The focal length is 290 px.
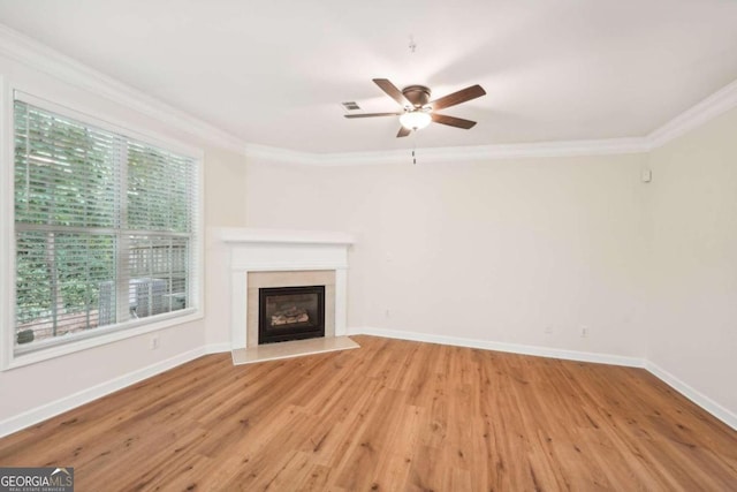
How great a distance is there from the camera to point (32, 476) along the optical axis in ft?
5.56

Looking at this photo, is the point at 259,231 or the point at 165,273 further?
the point at 259,231

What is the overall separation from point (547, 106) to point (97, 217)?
409 centimetres

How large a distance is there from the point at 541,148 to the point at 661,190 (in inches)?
50.6

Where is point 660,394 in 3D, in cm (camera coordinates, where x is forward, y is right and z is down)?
(278, 276, 141)

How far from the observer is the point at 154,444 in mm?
1974

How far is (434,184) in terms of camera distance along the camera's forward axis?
162 inches

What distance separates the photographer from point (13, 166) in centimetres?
200

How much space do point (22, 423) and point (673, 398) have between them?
5.29 meters

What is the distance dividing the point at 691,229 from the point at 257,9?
13.2 feet

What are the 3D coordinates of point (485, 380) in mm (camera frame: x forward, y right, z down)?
(2998, 1191, 1373)

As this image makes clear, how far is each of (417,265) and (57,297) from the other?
12.0 feet

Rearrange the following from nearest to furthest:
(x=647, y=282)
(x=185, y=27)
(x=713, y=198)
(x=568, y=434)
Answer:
(x=185, y=27) < (x=568, y=434) < (x=713, y=198) < (x=647, y=282)

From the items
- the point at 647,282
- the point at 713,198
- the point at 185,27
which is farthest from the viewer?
the point at 647,282

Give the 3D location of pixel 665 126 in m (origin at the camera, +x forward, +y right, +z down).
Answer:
(3.03, 3.05, -1.23)

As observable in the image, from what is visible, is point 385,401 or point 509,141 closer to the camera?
point 385,401

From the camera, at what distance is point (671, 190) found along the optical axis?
9.98 ft

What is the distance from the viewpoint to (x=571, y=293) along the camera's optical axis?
142 inches

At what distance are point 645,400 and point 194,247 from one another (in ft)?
15.7

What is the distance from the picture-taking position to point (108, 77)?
2.43 m

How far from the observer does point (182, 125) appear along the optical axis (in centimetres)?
312

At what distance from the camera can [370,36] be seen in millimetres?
1843
